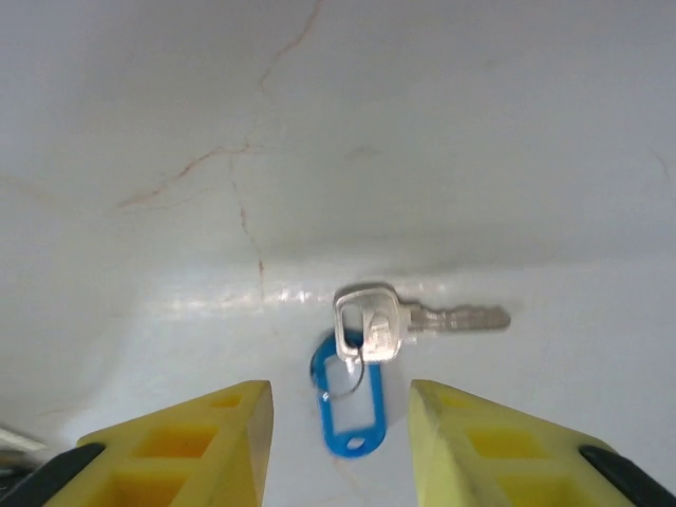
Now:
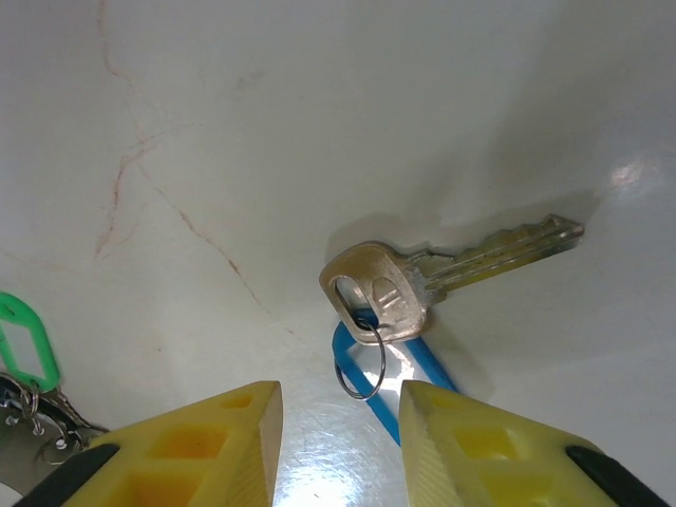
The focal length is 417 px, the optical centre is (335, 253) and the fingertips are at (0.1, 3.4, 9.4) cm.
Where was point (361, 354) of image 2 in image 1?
[333, 365]
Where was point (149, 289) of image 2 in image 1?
[154, 257]
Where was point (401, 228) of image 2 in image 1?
[405, 281]
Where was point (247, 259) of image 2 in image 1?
[277, 264]
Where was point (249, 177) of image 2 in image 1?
[322, 209]
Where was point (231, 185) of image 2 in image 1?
[303, 208]
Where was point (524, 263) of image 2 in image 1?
[473, 331]
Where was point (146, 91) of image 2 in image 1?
[280, 114]
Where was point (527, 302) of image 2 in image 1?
[459, 356]
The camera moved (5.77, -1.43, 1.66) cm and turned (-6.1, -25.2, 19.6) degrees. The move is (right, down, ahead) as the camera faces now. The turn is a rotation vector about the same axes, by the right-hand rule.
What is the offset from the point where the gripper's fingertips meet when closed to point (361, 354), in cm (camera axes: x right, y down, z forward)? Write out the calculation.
Match in image 1: (333, 365)
Lens distortion: small
Corrected for the turn = (333, 365) rotated by (6.1, 25.2, -19.6) degrees = (559, 289)
Parallax in x = 559 - 361 = 198 px
Pixels from centre = 559 - 335 = 224 px
Depth = (focal length · move right - pixels from centre · move ahead) / parallax = (417 · 5.77 - 224 · 1.66) / 198 = (2406.09 - 371.84) / 198 = 2034.25 / 198 = 10.3 cm
Right of the camera = (x - centre x) · depth / focal length = (361 - 335) · 10.3 / 417 = 0.6 cm
Down from the camera = (y - centre y) · depth / focal length = (354 - 253) · 10.3 / 417 = 2.5 cm
From the fingertips = (right, down, depth) - fingertips = (0.6, 2.5, 10.3) - (0.1, 3.4, 9.4) = (0.5, -0.9, 0.9) cm
Is that point where the fingertips would close? maybe
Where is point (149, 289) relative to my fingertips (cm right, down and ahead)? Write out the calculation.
Match in image 1: (154, 257)
Lens distortion: small
Corrected for the turn = (154, 257) rotated by (6.1, 25.2, -19.6) degrees = (348, 240)
Parallax in x = 348 - 149 = 199 px
Pixels from centre = 348 - 335 = 13 px
Depth = (focal length · move right - pixels from centre · move ahead) / parallax = (417 · 5.77 - 13 · 1.66) / 199 = (2406.09 - 21.58) / 199 = 2384.51 / 199 = 12.0 cm
Right of the camera = (x - centre x) · depth / focal length = (149 - 335) · 12.0 / 417 = -5.4 cm
Down from the camera = (y - centre y) · depth / focal length = (289 - 253) · 12.0 / 417 = 1.0 cm
From the fingertips = (right, down, depth) - fingertips = (-5.4, 1.0, 12.0) - (0.1, 3.4, 9.4) = (-5.5, -2.4, 2.6) cm
Is that point where the fingertips would close? no
